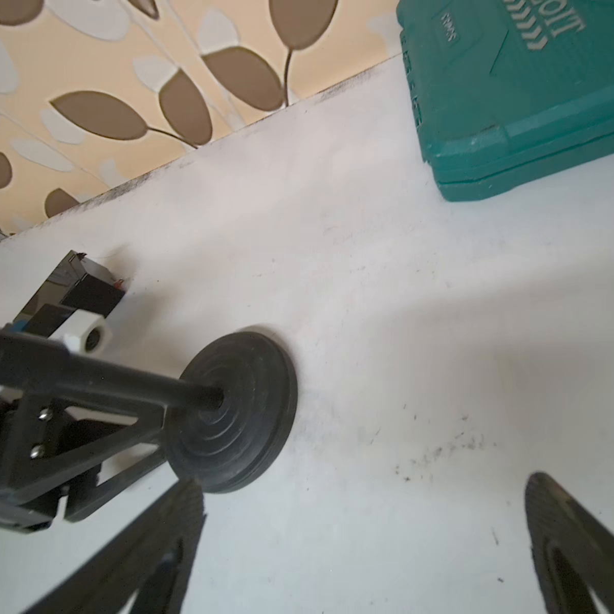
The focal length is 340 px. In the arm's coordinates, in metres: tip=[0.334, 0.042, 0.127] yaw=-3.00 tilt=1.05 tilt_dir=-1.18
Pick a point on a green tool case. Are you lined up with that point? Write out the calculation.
Green tool case: pixel (545, 84)
Spot straight below the gripper: (443, 509)
Error right in the picture ~ 0.100 m
Error up in the picture ~ 0.215 m
Picture right, in the arm's axes = (cos(yaw), sin(yaw)) = (cos(-3.00), sin(-3.00)) = (-0.990, -0.141)
Picture up, in the arm's axes = (-sin(yaw), cos(yaw)) = (0.141, -0.990)
Move = error right * picture right + error up * picture up = 0.100 * (-0.990, -0.141) + 0.215 * (0.141, -0.990) = (-0.069, -0.227) m
New position = tip + move = (0.334, 0.042) + (-0.069, -0.227) = (0.265, -0.185) m
Length of the move = sqrt((-0.069)**2 + (-0.227)**2) = 0.237 m
Lined up (within 0.02 m)? 0.237 >= 0.02, so no
